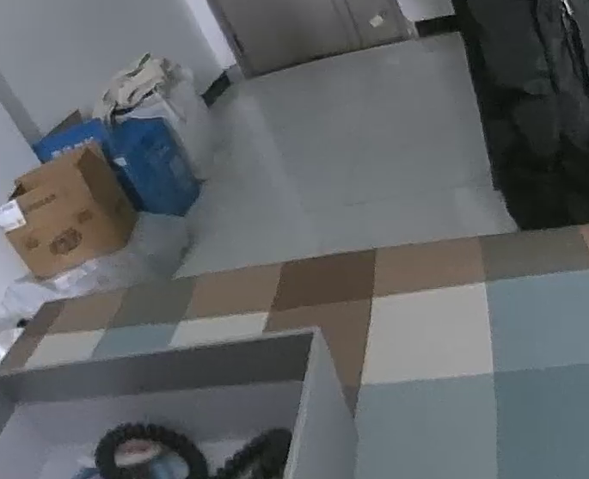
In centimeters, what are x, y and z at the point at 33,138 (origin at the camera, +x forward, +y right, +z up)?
(136.7, -71.7, 31.7)

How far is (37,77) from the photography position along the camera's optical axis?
55.49 inches

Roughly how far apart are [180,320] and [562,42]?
348mm

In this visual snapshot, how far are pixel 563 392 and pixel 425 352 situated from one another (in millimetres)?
71

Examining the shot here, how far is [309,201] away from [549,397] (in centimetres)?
113.8

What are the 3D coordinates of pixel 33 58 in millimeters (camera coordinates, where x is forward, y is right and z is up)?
(1405, -741, 582)

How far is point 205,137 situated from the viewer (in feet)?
5.423

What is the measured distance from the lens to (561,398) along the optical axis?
0.195m

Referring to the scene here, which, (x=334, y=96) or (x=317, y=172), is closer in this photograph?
(x=317, y=172)

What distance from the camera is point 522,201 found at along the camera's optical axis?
48.1cm

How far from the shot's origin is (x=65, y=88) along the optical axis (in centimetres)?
151.7

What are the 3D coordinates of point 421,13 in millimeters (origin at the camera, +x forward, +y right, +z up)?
(2231, 613, 1040)

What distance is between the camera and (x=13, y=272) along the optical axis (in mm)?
1186

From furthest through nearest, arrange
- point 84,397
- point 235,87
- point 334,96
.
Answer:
point 235,87
point 334,96
point 84,397

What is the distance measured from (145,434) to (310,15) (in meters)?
2.421

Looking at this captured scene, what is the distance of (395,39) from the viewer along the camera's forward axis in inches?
91.99

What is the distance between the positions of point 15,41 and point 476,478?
1.602 m

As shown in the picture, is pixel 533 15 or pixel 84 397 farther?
pixel 533 15

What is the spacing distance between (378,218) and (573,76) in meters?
0.813

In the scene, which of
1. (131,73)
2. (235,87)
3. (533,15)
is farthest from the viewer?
(235,87)

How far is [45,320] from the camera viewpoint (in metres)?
0.395

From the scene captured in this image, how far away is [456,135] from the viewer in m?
1.386

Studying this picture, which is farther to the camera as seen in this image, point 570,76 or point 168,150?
point 168,150
